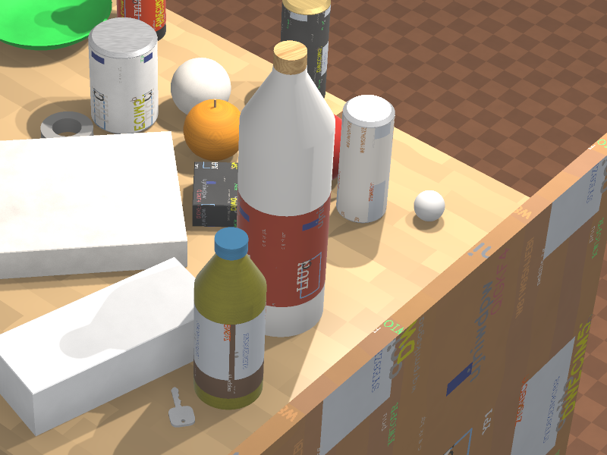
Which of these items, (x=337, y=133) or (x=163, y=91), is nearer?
(x=337, y=133)

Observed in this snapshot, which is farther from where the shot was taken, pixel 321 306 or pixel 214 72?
pixel 214 72

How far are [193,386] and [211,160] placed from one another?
332 mm

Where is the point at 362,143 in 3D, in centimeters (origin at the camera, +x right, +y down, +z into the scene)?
(5.9, -8.4, 191.6)

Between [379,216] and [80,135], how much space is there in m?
0.339

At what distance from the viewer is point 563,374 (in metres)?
2.090

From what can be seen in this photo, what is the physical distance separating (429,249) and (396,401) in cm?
25.5

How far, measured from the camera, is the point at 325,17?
2.062 m

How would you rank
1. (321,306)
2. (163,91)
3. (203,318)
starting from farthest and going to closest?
(163,91) > (321,306) > (203,318)

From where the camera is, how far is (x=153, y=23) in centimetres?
220.2

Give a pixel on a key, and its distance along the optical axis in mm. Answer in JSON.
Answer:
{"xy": [180, 412], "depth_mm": 1769}

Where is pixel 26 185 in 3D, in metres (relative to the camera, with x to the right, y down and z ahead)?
(-0.286, -0.043, 1.958)

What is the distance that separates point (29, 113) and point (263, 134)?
1.594 feet

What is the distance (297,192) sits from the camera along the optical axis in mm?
1737

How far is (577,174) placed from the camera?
187.1cm

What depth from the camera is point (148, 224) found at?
191.9 cm

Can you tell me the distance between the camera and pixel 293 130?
1.700 meters

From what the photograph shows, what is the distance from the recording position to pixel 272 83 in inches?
66.81
